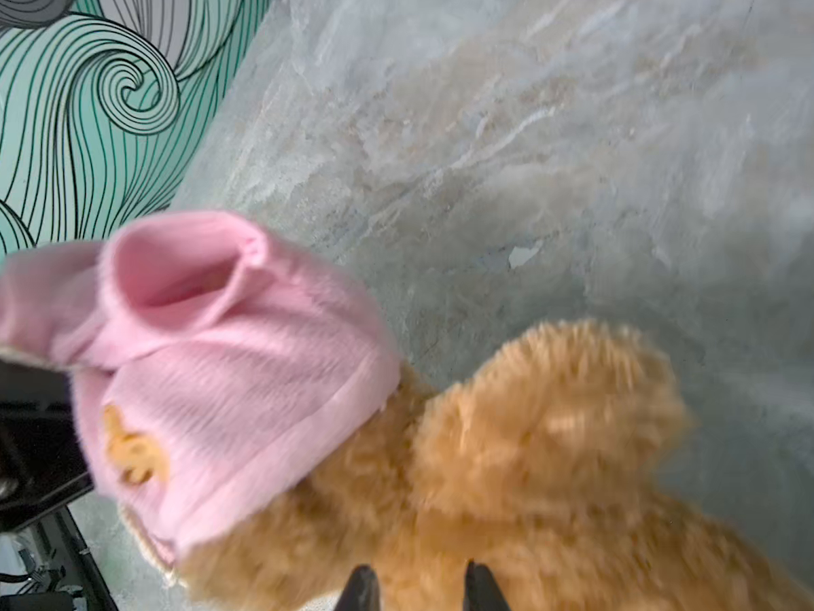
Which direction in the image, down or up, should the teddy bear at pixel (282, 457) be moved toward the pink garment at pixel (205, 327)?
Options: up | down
up
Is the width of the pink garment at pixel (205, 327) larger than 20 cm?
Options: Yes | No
No
